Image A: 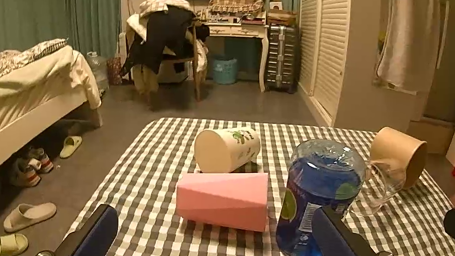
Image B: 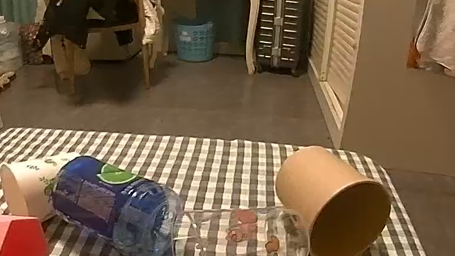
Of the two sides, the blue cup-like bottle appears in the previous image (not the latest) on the right.
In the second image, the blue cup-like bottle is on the left.
